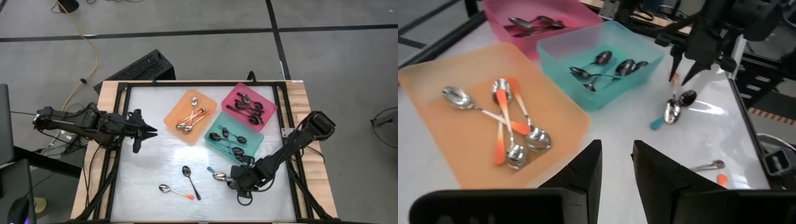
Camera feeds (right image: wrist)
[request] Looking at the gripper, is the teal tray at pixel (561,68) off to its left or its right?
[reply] left
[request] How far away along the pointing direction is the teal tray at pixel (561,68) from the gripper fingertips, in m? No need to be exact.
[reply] about 0.30 metres
